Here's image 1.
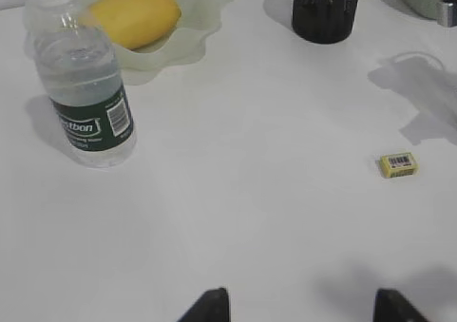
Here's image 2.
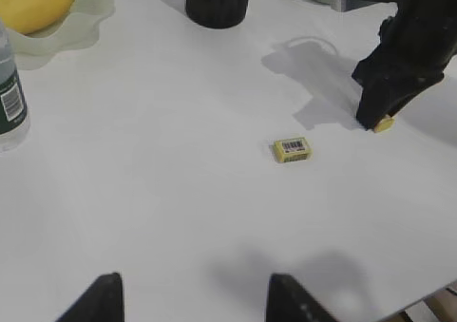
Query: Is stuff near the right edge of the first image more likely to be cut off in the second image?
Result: no
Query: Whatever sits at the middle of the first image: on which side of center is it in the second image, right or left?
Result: left
